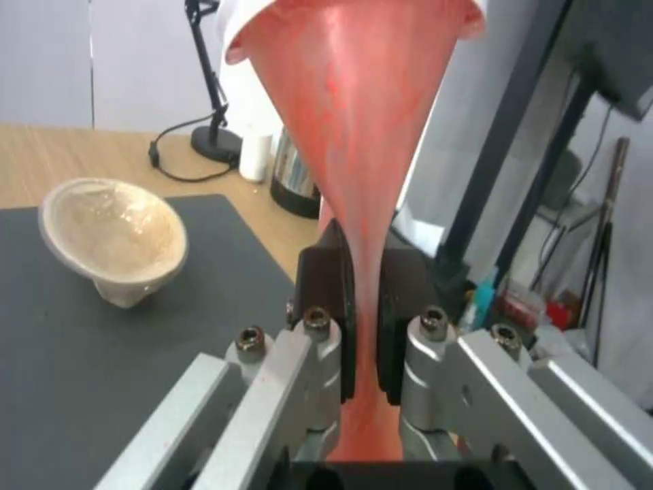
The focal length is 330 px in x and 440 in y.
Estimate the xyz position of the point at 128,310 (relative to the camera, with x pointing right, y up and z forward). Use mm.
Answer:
(-260, -65, 430)

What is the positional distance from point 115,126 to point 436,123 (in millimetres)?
1100

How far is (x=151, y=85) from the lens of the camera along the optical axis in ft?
3.825

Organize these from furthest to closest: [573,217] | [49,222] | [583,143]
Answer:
[583,143]
[573,217]
[49,222]

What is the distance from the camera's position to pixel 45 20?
967 millimetres

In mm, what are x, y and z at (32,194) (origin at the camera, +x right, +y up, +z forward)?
(-476, 61, 530)

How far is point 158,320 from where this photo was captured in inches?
17.13

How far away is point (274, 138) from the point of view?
101.2 cm

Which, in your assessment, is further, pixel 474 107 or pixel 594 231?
pixel 594 231

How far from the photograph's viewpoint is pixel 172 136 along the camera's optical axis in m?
0.866

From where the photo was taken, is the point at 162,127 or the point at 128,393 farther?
the point at 162,127

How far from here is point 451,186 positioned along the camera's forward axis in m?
0.788

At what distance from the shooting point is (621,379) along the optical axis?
2220 millimetres

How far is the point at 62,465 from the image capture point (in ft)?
0.954

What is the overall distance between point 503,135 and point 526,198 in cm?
55.8

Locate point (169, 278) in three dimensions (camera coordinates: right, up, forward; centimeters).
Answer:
(-19.5, -3.1, 40.5)

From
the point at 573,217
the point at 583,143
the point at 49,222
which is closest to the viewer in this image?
the point at 49,222

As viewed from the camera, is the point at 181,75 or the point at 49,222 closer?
the point at 49,222

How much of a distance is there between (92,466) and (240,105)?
0.991 meters

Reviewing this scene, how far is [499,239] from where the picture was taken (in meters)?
1.157

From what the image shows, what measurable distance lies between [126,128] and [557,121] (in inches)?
57.38

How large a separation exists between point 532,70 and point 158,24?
111.6cm

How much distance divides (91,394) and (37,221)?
0.921ft
